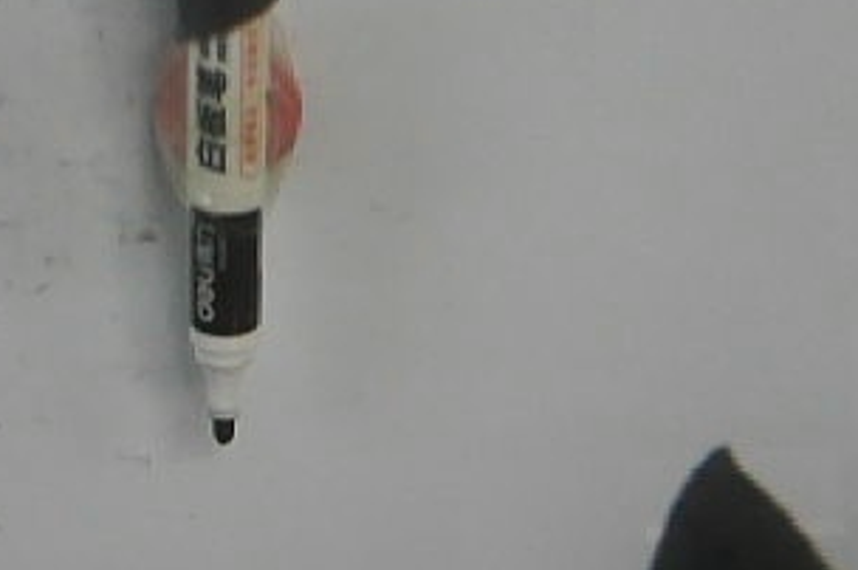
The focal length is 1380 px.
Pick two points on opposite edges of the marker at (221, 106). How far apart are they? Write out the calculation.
Real size ≈ 2.7 cm
Edges: (162, 105), (298, 108)
Size in the image = sqrt((298 - 162)^2 + (108 - 105)^2) = 136 px
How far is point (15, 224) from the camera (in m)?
0.301
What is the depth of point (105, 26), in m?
0.282
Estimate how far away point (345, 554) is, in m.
0.336
